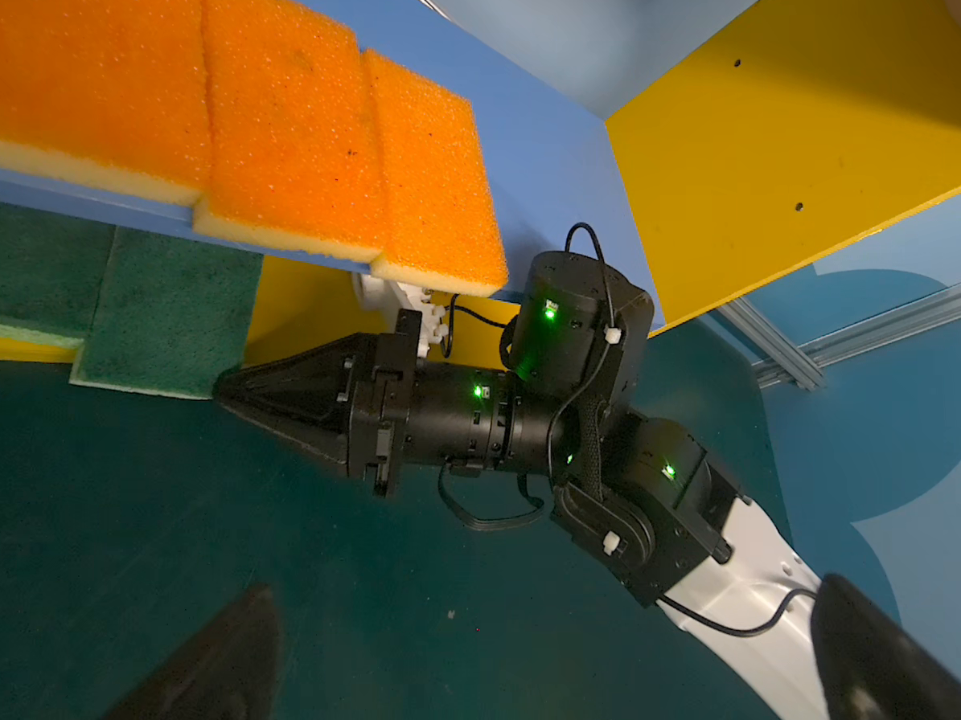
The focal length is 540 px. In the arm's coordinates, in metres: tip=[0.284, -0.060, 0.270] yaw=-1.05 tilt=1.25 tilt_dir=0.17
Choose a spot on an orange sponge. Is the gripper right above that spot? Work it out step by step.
Orange sponge: at (61, 81)
Going straight down, the gripper lands at: (120, 681)
Error right in the image ~ -0.107 m
Error up in the image ~ 0.134 m
Image right, in the arm's axes = (cos(yaw), sin(yaw)) = (cos(-1.05), sin(-1.05)) = (0.498, -0.867)
Image up, in the arm's axes = (-sin(yaw), cos(yaw)) = (0.867, 0.498)
Move = error right * image right + error up * image up = -0.107 * (0.498, -0.867) + 0.134 * (0.867, 0.498) = (0.063, 0.160) m
Goal = tip + move = (0.284, -0.060) + (0.063, 0.160) = (0.347, 0.100) m
Distance to move = sqrt(0.063**2 + 0.160**2) = 0.172 m
Lined up (within 0.02 m)? 0.172 >= 0.02, so no
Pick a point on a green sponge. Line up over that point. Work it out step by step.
Green sponge: at (178, 288)
Going straight down, the gripper lands at: (120, 681)
Error right in the image ~ -0.043 m, after correcting for the viewing angle (in raw pixels, the point is right of the landing spot)
Error up in the image ~ 0.160 m
Image right, in the arm's axes = (cos(yaw), sin(yaw)) = (cos(-1.05), sin(-1.05)) = (0.498, -0.867)
Image up, in the arm's axes = (-sin(yaw), cos(yaw)) = (0.867, 0.498)
Move = error right * image right + error up * image up = -0.043 * (0.498, -0.867) + 0.160 * (0.867, 0.498) = (0.117, 0.117) m
Goal = tip + move = (0.284, -0.060) + (0.117, 0.117) = (0.401, 0.057) m
Distance to move = sqrt(0.117**2 + 0.117**2) = 0.165 m
Lined up to begin with (within 0.02 m)? 0.165 >= 0.02, so no
